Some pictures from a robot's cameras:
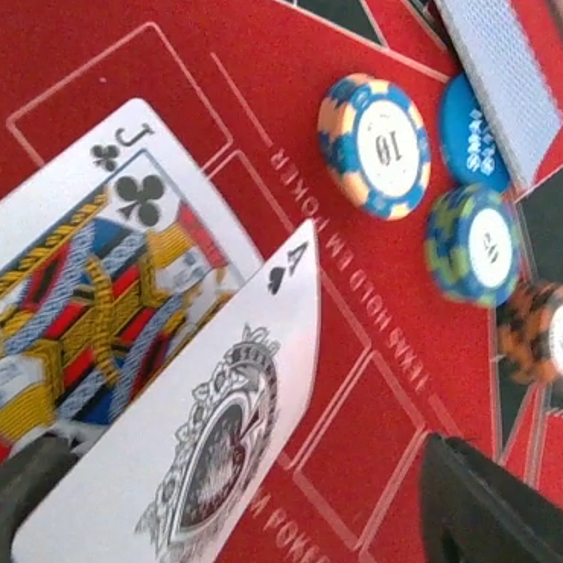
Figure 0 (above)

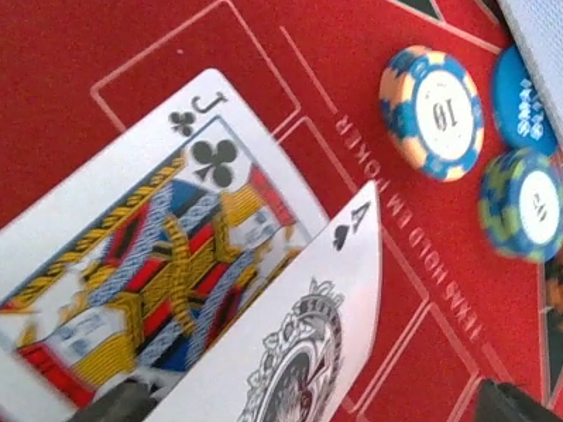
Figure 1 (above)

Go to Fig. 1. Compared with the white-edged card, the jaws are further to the right in the image.
